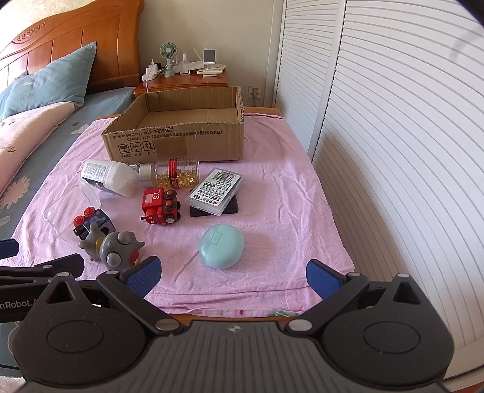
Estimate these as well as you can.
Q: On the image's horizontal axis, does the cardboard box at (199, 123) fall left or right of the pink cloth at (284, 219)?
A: left
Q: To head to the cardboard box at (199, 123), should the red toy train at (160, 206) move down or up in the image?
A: up
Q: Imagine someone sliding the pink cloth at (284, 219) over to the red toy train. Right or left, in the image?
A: left
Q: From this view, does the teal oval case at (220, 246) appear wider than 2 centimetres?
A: yes
